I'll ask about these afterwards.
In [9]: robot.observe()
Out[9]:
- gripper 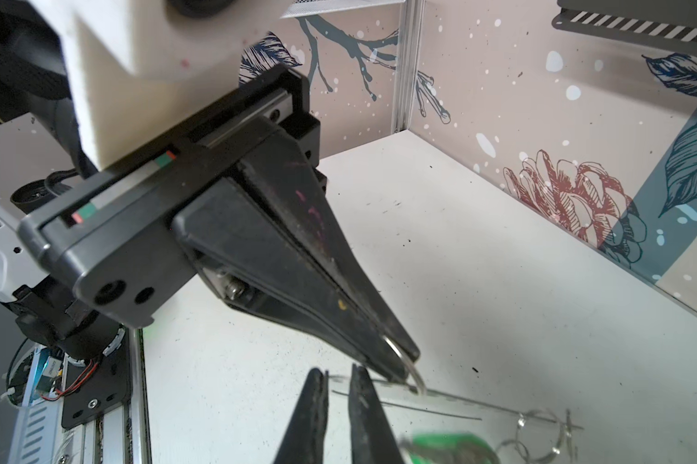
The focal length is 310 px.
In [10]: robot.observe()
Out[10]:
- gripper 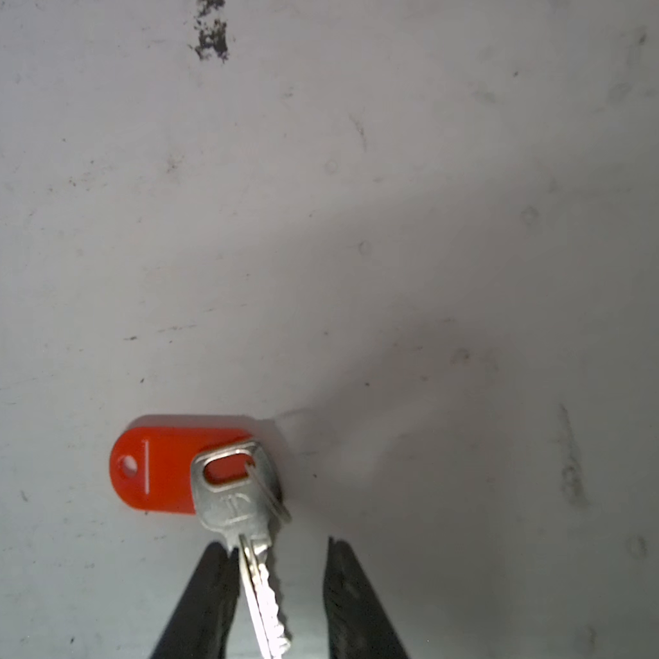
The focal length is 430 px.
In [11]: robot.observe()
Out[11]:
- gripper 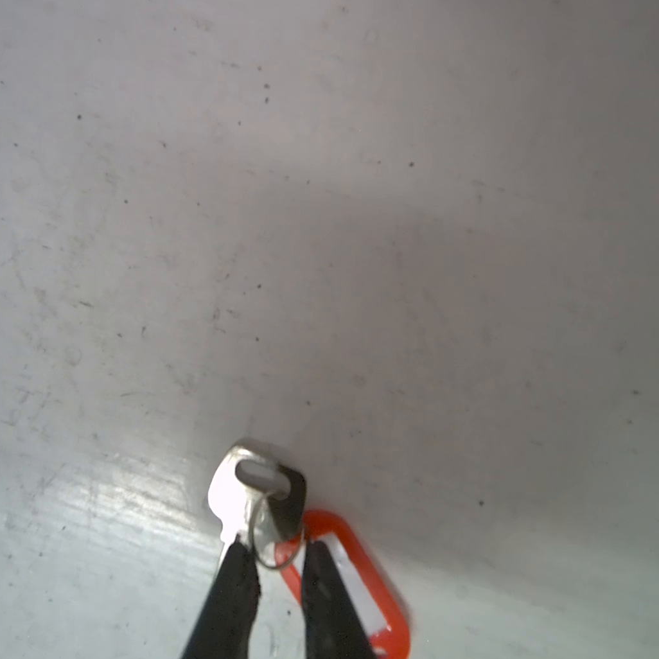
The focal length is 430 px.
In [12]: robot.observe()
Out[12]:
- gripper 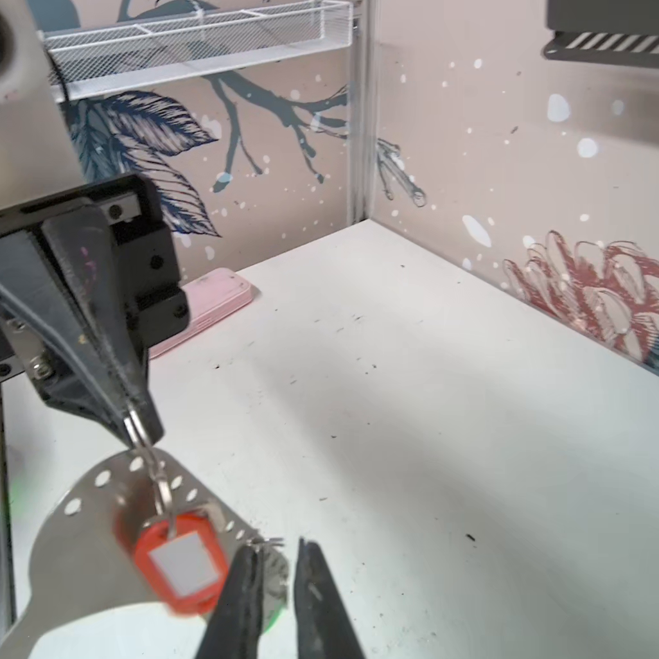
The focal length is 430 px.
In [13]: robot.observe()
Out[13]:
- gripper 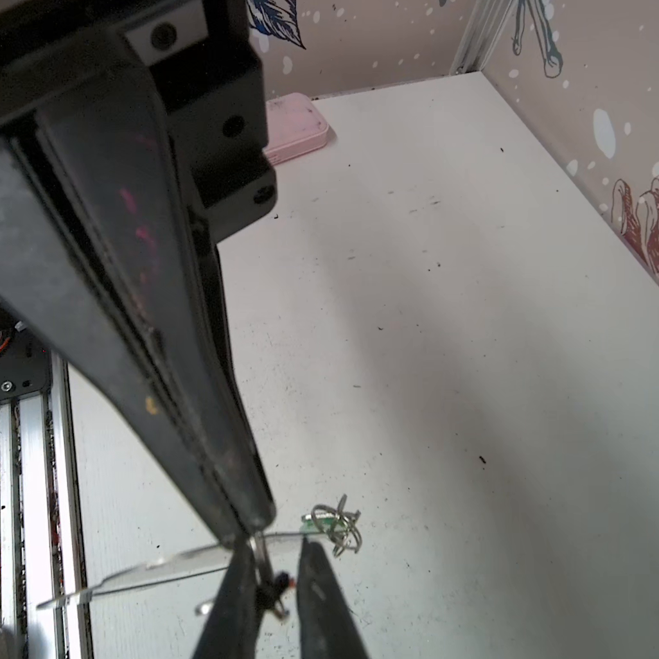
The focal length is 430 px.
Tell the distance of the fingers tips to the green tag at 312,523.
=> Approximately 31.1 cm.
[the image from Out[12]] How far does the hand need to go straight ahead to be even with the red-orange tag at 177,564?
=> 2.1 cm ahead.
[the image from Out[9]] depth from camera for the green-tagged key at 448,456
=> Maybe 33.7 cm.
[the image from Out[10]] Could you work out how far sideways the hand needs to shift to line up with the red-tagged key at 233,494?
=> 1.0 cm left.
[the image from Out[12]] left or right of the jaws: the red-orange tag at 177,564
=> I'm going with left.
